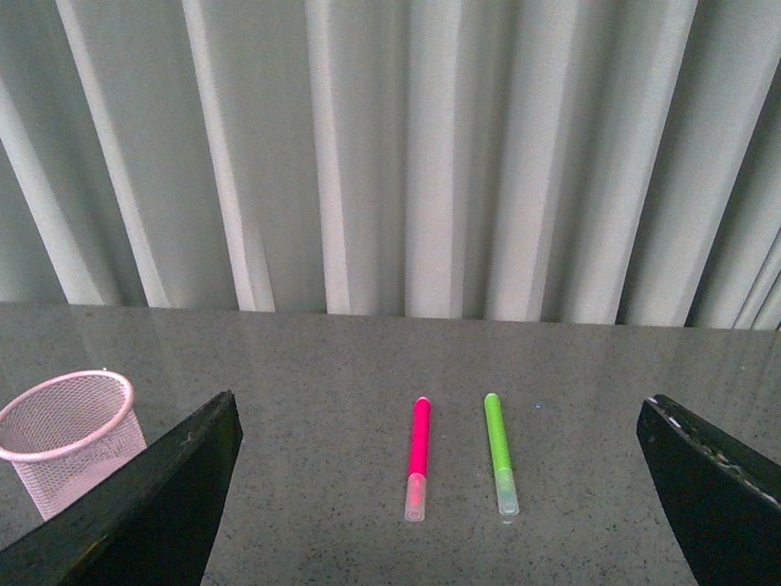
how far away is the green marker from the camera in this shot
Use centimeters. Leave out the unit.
41.8
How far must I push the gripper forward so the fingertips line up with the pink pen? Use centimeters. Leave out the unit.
22.5
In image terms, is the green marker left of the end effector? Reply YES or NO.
NO
